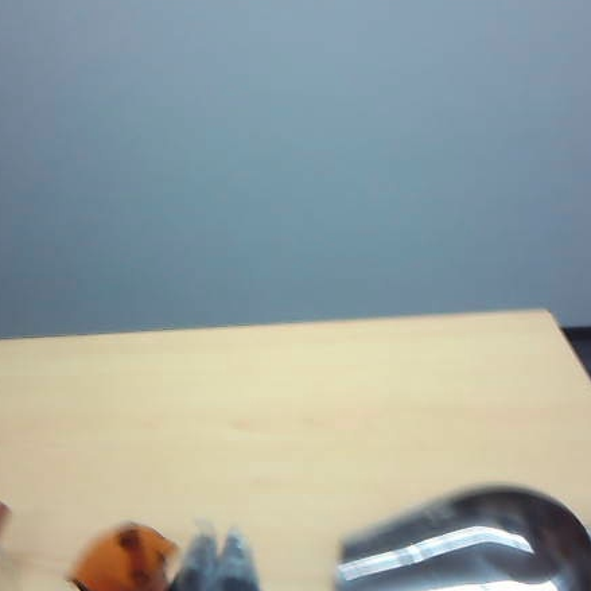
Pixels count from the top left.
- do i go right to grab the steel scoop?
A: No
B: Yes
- B: Yes
